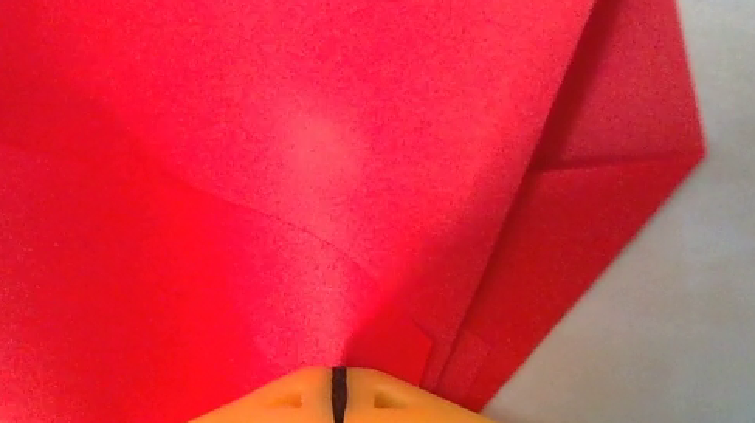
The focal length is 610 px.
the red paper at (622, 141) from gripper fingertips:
0.057 m
